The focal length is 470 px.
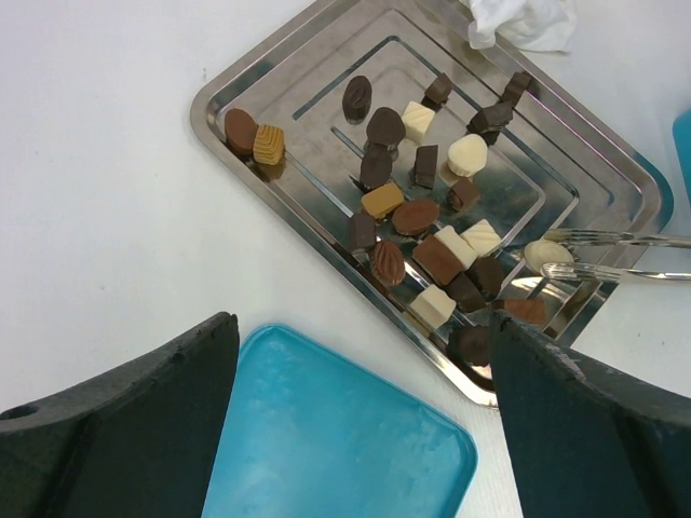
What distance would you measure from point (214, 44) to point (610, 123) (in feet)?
1.169

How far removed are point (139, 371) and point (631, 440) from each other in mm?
89

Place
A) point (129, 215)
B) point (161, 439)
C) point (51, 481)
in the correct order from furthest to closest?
point (129, 215) → point (161, 439) → point (51, 481)

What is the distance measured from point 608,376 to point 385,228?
0.282 metres

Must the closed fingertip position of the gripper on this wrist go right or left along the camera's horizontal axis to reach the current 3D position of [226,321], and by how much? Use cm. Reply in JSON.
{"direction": "left", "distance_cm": 3.9}

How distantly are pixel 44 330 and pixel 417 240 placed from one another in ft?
0.915

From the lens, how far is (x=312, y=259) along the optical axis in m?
0.361

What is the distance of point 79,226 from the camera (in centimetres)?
36.0

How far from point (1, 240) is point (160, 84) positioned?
0.556ft

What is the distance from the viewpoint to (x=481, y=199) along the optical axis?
0.380 m

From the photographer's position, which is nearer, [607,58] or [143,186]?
[143,186]

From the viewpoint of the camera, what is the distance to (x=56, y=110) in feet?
1.258

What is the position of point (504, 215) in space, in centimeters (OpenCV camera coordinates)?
(13.1, -3.6, 37.7)

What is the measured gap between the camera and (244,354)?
0.339 metres

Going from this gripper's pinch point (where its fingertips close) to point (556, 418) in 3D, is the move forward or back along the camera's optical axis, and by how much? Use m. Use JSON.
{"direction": "back", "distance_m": 0.058}

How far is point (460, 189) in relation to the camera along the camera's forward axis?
357 mm

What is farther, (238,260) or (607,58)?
(607,58)

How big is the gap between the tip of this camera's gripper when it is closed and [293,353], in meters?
0.203

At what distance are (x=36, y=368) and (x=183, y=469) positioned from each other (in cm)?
29.2

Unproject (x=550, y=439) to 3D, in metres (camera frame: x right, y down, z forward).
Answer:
(0.043, 0.038, 0.095)

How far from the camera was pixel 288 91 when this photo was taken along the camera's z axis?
396 millimetres

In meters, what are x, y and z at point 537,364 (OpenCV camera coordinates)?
(0.043, 0.023, 0.102)

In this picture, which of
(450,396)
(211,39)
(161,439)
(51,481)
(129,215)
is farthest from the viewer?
(211,39)

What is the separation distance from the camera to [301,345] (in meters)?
0.343

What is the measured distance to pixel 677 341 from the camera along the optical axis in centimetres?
35.8

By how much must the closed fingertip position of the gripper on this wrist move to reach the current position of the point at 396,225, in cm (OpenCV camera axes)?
(3.4, -4.5, 20.5)

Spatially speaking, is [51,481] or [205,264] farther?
[205,264]
